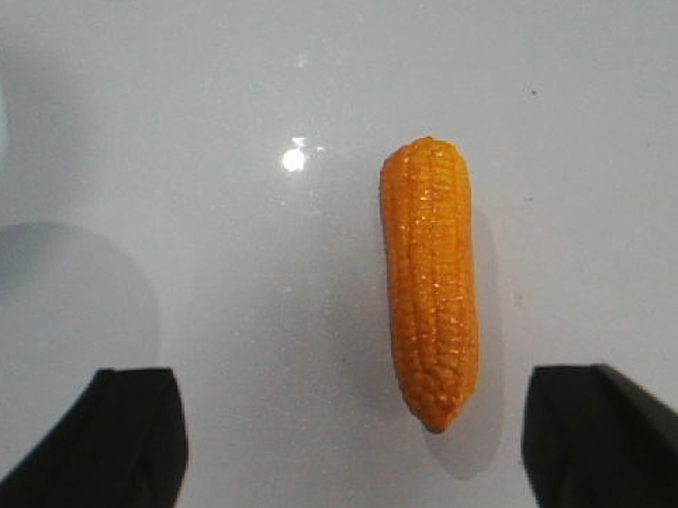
Q1. Which is further off, the spot at (397, 335) or the spot at (71, 328)?
A1. the spot at (71, 328)

Q2. Looking at this photo, what's the depth of the spot at (10, 11)? Say it as you would aloud.
A2. forty-seven centimetres

Q3. Which is closer: the spot at (493, 389), the spot at (69, 470)?
A3. the spot at (69, 470)

Q4. If I'm looking through this camera, how far away is the spot at (360, 265)? Say it as you would aloud.
A4. thirty-six centimetres

